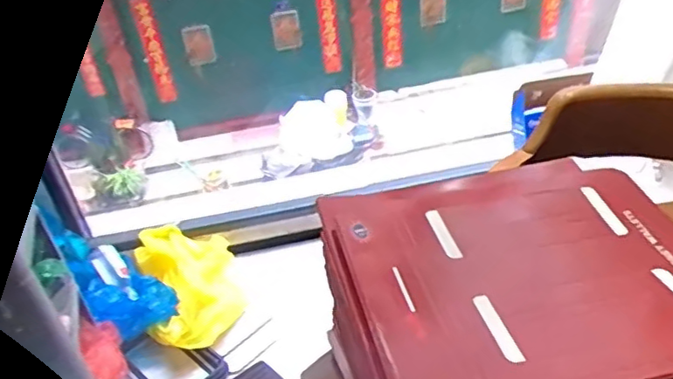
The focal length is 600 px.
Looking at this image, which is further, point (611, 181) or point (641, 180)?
point (641, 180)

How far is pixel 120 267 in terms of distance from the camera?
5.225 ft

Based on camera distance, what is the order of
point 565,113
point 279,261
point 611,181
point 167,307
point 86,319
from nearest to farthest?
1. point 611,181
2. point 565,113
3. point 86,319
4. point 167,307
5. point 279,261

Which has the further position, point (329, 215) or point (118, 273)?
point (118, 273)

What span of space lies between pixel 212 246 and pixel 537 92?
1002 millimetres

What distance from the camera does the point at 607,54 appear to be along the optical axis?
60.71 inches

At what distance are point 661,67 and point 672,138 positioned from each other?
616 mm

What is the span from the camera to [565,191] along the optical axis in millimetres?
494

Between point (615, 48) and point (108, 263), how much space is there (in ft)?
4.701

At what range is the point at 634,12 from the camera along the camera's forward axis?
145.2 centimetres

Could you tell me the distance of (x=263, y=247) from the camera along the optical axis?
1.738m

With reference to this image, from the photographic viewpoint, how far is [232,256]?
1.677 m

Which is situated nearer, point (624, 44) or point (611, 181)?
point (611, 181)

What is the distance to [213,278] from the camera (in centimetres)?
159.5

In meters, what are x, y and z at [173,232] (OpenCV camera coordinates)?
(-0.448, 0.119, 1.637)

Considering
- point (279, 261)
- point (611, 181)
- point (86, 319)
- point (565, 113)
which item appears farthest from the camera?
point (279, 261)

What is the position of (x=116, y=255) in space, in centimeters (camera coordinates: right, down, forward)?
(-59.6, 17.9, 161.7)

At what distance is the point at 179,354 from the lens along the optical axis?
1450mm

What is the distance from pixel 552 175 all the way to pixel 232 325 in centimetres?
117.1

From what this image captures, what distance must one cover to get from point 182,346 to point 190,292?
0.163 m

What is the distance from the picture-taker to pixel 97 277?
156.9cm

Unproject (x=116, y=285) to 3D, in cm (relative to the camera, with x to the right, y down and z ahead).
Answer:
(-57.4, 25.0, 155.8)

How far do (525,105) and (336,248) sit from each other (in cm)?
133.4
